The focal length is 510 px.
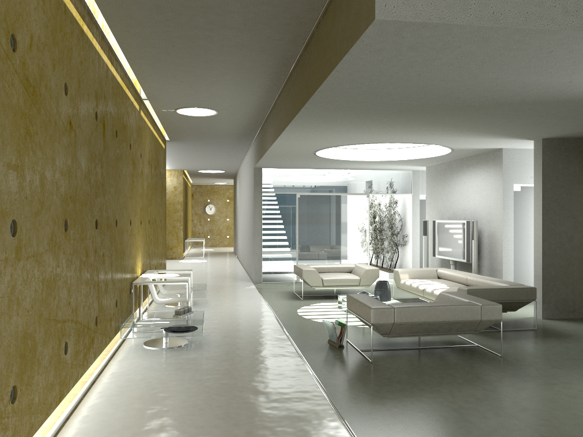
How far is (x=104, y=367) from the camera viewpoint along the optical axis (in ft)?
17.0

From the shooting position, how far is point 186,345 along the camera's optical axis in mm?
6038

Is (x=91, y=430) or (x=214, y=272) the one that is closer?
(x=91, y=430)

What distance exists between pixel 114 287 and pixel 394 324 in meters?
3.05

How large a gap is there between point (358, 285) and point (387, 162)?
287 cm

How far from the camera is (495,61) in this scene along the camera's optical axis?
12.8ft

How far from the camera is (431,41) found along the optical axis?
3457mm

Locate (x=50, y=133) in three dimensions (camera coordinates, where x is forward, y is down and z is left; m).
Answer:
(3.40, -0.56, 1.60)

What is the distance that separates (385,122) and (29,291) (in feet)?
15.1

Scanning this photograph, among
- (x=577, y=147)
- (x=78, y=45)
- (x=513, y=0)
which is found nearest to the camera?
(x=513, y=0)

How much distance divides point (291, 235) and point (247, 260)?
2.51 m

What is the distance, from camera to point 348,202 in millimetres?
12300

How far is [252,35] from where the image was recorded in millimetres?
5027

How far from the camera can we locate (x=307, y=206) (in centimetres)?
1215

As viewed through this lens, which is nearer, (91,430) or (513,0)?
(513,0)

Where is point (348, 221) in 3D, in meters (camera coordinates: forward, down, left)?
(12.30, 0.08, -1.38)

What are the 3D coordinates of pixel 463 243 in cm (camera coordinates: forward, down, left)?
(955, 47, -322)

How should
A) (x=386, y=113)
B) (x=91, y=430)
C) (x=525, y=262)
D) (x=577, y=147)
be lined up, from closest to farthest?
(x=91, y=430)
(x=386, y=113)
(x=577, y=147)
(x=525, y=262)

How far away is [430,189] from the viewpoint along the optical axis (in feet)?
37.9

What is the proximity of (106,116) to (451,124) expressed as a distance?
4.13m

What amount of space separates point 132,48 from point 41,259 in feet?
9.87

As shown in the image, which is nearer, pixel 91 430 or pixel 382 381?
pixel 91 430

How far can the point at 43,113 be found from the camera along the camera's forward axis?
3.25m
